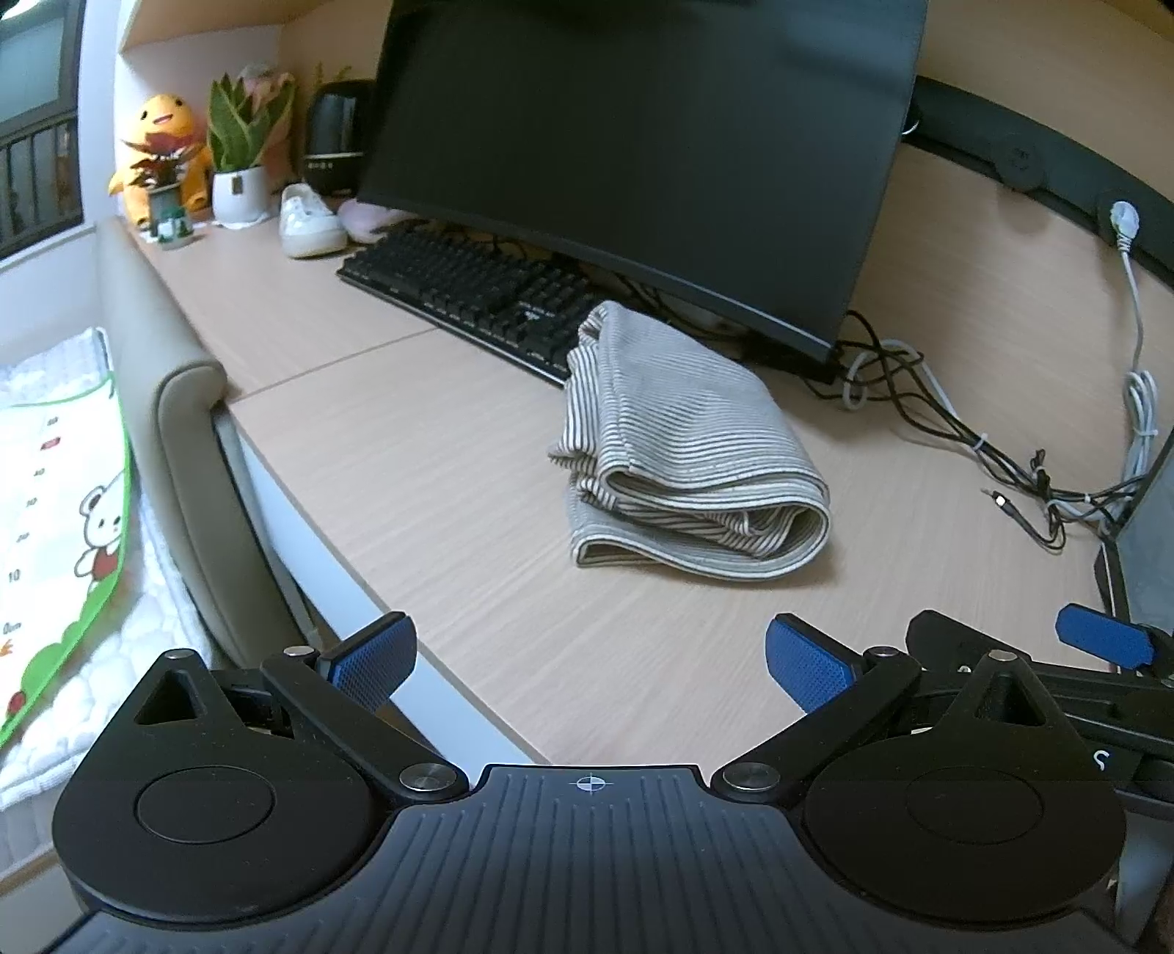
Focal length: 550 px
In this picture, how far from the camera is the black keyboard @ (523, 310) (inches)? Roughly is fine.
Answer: 21 in
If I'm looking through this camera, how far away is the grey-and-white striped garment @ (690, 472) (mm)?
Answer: 309 mm
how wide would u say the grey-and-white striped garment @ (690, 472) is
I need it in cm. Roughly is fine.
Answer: 15 cm
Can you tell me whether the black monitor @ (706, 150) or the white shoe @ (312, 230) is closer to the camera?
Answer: The black monitor
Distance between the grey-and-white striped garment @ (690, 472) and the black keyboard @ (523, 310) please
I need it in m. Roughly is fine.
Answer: 0.30 m
